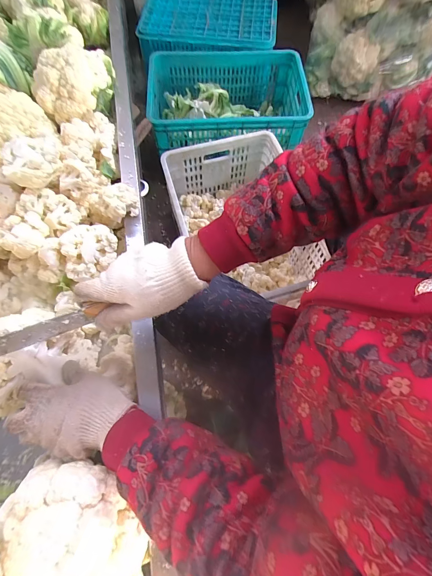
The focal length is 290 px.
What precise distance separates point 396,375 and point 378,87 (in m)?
1.556

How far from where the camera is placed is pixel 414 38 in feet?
3.869

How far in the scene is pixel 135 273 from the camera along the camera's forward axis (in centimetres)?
33.3

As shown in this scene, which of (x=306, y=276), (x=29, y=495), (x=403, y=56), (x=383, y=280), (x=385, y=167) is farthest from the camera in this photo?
(x=403, y=56)

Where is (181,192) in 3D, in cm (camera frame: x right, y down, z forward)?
(-12.0, -32.7, 100.3)

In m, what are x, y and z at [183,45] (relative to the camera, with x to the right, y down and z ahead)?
(-0.118, -0.883, 1.062)

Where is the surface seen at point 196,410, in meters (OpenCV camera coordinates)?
(-0.054, 0.341, 0.816)

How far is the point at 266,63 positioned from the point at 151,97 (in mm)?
434

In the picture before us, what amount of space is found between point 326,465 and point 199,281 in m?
0.211

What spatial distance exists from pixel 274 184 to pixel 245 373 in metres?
0.259

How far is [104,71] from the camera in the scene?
2.102 feet

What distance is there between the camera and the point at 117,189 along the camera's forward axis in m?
0.510

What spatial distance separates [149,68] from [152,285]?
106.2 cm

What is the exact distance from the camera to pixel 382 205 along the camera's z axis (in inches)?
10.67

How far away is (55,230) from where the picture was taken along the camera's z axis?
511 mm

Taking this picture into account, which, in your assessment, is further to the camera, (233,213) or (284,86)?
(284,86)

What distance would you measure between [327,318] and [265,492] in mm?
181

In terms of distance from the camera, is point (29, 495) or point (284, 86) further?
point (284, 86)

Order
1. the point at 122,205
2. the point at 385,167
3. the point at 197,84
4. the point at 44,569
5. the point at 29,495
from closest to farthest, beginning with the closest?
the point at 385,167, the point at 44,569, the point at 29,495, the point at 122,205, the point at 197,84

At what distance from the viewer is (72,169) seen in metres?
0.516

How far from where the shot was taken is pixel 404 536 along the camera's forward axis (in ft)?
0.414

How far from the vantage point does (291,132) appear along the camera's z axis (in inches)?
38.13

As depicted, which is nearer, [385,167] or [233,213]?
[385,167]
